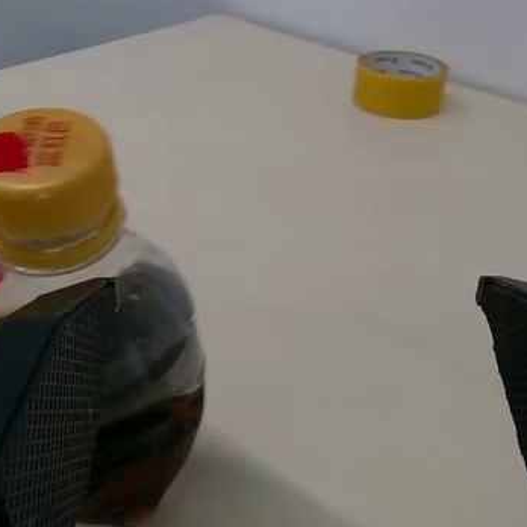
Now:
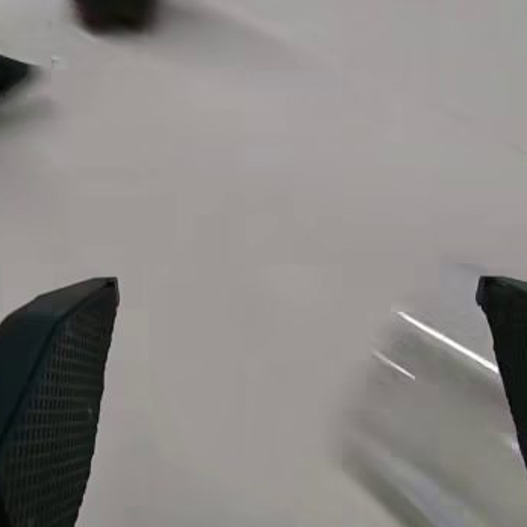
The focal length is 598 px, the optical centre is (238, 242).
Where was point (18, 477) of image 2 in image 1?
on the gripper
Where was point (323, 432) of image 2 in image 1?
out of view
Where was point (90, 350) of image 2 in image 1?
on the gripper
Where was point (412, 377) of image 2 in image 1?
out of view
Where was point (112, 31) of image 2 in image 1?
hidden
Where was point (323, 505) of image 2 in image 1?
out of view
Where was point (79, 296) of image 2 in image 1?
on the gripper
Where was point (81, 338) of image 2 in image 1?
on the gripper
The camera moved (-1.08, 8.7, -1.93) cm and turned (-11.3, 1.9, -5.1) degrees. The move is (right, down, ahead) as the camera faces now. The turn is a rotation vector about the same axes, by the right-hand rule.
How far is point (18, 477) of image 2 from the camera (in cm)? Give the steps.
Match in image 1: it moves with the camera, so can't triangulate
Depth by eye ≈ 6.2 cm
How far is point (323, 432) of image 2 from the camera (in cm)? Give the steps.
Match in image 1: out of view, so can't triangulate
Depth by eye ≈ 18.6 cm
